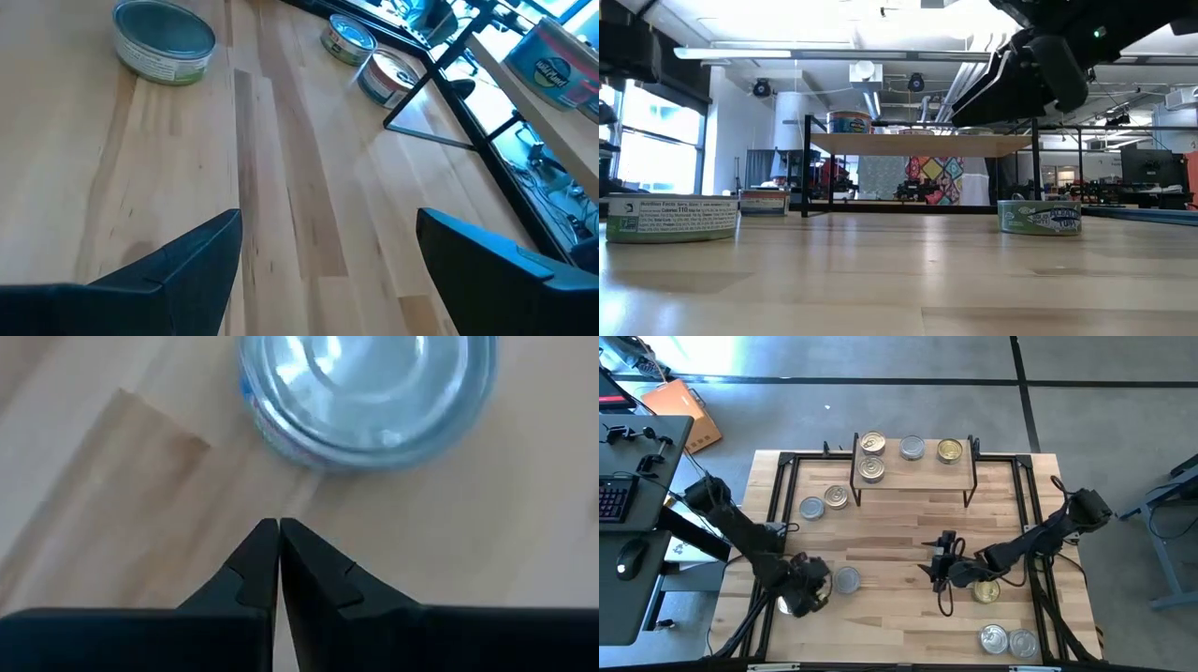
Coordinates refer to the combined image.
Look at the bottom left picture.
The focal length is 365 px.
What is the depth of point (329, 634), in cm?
6.1
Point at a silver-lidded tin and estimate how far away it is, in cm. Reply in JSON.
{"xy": [368, 362], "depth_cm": 11.8}
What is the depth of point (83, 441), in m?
0.14
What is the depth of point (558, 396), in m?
0.15
